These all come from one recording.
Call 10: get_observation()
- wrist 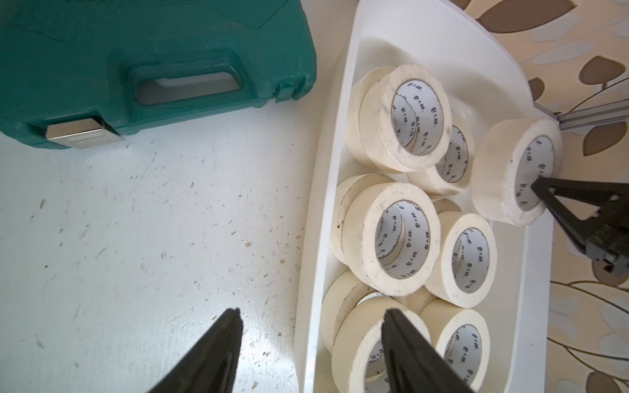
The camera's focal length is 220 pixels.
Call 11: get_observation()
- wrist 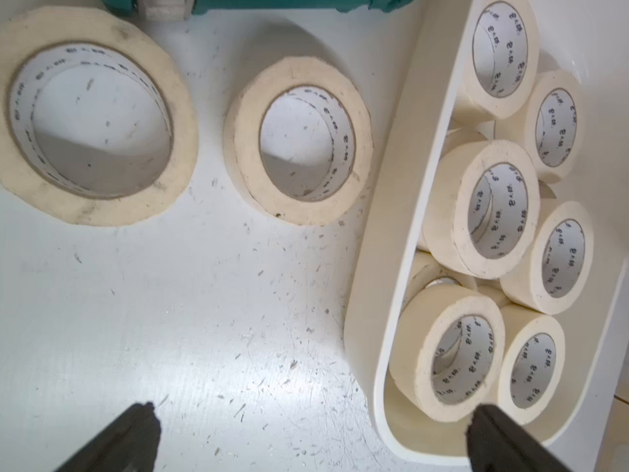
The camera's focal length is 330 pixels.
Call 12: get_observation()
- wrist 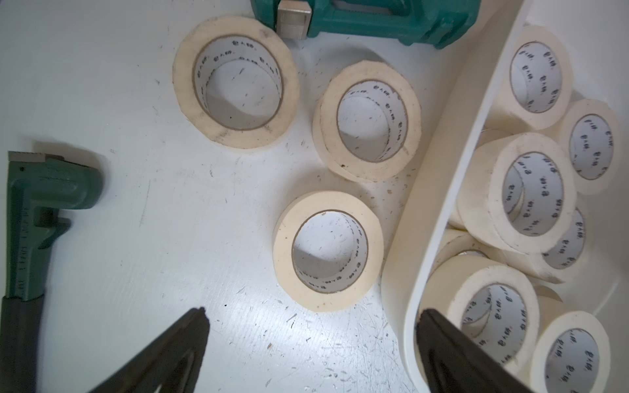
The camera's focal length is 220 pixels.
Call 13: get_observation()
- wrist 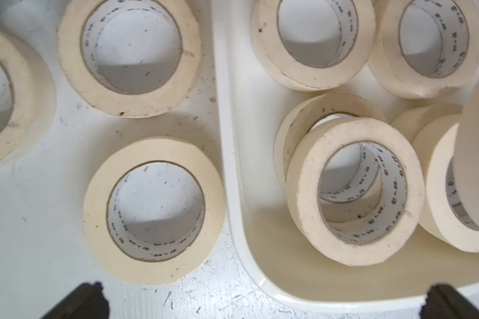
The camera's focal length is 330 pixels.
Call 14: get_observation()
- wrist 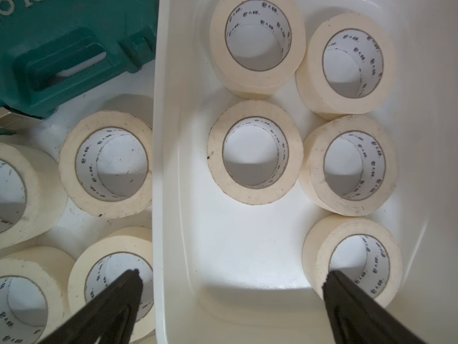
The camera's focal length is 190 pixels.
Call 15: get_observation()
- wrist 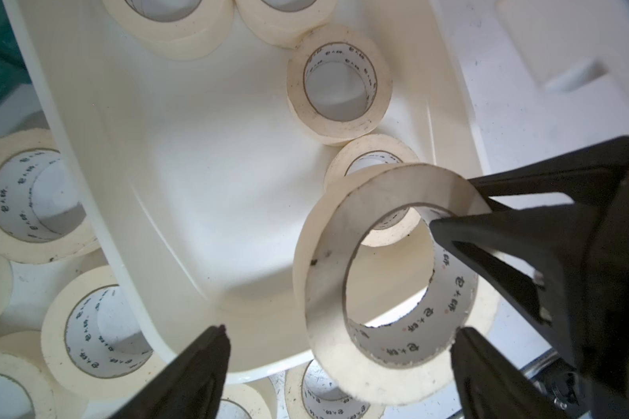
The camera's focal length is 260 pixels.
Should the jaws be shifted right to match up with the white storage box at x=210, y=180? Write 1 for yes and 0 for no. 0
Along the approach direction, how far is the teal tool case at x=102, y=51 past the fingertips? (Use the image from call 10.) Along where the gripper points, the separation between its tips and the teal tool case at x=102, y=51 is 117 mm.
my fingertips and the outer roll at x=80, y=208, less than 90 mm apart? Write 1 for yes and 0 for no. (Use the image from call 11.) 0
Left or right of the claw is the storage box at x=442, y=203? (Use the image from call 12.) To grasp the storage box at x=442, y=203, the jaws have to slide right.
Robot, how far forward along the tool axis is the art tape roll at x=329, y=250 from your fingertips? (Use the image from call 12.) Projected onto the approach axis, the distance from the fingertips to the art tape roll at x=329, y=250 comes to 141 mm.
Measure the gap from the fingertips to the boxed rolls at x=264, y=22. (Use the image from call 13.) The gap between the jaw tips and the boxed rolls at x=264, y=22 is about 238 mm.
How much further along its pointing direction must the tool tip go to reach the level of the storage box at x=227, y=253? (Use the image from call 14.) Counting only the direction the gripper points, the storage box at x=227, y=253 is ahead of the jaw tips by 122 mm.
